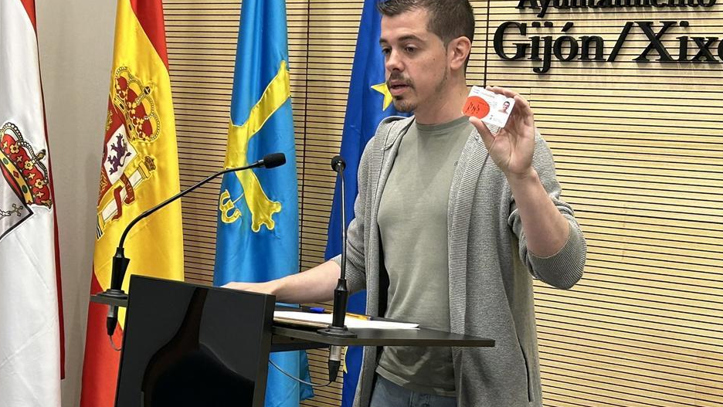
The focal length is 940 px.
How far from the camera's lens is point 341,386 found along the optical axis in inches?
132

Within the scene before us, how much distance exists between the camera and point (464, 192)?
1.95m

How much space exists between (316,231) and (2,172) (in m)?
1.10

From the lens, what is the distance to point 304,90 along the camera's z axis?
11.2ft

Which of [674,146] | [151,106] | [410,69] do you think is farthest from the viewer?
[151,106]

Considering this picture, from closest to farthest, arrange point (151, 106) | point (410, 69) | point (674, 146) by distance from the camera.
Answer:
point (410, 69), point (674, 146), point (151, 106)

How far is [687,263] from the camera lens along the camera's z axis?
2757 millimetres

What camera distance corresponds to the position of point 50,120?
3.40 m

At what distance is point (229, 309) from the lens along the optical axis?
1.66 metres

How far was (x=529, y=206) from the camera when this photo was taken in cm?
172

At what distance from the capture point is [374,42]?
3.07 metres

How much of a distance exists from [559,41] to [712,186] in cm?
63

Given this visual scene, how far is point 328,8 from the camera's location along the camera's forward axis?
3364 mm

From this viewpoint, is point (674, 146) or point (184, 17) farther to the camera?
point (184, 17)

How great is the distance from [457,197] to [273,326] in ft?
1.80

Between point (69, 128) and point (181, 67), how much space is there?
0.49 meters

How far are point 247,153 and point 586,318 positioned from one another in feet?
4.05

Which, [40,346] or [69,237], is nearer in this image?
[40,346]

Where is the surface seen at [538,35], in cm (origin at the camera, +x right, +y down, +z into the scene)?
(55, -53, 298)

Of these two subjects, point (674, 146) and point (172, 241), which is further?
point (172, 241)

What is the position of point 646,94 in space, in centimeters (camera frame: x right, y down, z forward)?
(84, -32, 281)

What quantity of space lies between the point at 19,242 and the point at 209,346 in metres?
1.51

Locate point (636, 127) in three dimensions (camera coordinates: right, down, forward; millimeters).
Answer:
(812, -226, 2824)
